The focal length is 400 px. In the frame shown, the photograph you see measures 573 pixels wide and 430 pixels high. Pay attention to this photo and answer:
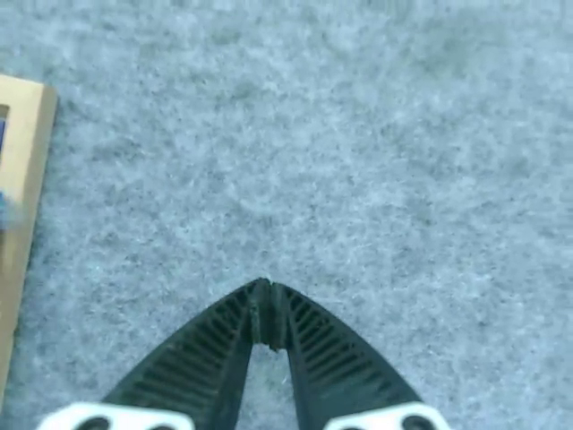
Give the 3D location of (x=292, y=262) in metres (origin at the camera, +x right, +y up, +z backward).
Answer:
(-0.002, -0.016, -0.137)

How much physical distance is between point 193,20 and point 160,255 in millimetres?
81

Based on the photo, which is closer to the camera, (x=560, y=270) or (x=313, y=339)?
(x=313, y=339)

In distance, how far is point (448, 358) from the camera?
138 mm

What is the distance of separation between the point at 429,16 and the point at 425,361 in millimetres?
116

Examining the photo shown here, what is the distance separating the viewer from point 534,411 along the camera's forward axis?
0.452ft

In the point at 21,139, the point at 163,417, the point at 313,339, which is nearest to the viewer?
the point at 163,417

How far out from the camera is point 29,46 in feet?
0.453

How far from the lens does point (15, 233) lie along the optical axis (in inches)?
5.19

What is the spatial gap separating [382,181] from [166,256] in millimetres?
78

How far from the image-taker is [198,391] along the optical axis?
0.083 m

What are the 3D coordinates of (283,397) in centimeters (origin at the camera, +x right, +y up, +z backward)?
(-0.5, -6.2, -13.8)

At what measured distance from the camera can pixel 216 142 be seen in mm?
138

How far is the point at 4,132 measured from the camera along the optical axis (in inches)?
5.15

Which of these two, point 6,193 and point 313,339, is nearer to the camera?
point 313,339

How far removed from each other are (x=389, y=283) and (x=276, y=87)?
0.252ft

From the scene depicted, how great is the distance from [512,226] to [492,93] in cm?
4.5

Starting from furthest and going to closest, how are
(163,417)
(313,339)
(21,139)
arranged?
1. (21,139)
2. (313,339)
3. (163,417)

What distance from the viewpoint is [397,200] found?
13.7 cm

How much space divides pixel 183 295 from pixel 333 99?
0.275 ft

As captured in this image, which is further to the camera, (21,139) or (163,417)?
(21,139)

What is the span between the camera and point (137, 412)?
0.247 feet

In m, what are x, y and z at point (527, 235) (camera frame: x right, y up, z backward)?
(0.077, -0.007, -0.136)
